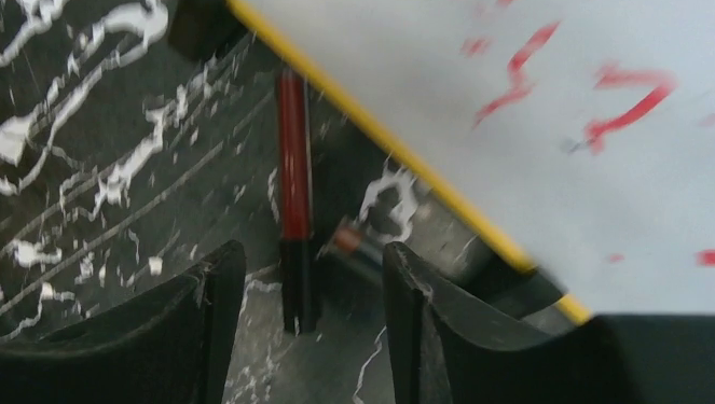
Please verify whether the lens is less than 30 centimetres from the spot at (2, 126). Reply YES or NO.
YES
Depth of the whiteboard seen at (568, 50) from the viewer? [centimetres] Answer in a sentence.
Along the camera's viewing axis, the whiteboard seen at (568, 50) is 11.5 centimetres out.
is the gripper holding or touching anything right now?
nothing that i can see
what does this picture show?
it's a close-up from a gripper's camera of a couple of marker-like sticks on a dark marbled surface, beside a white board with red scribbles.
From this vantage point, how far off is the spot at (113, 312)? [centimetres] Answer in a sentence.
Along the camera's viewing axis, the spot at (113, 312) is 8.6 centimetres out.
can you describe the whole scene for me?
a dark marbled surface with white veins has a slim dark red and black stick, which looks like a marker, lying on it, with another slim, blurry one that has a reddish end next to it. a white board with a yellow edge, dark corners and red marks fills the upper right. two black gripper fingers reach in from the bottom.
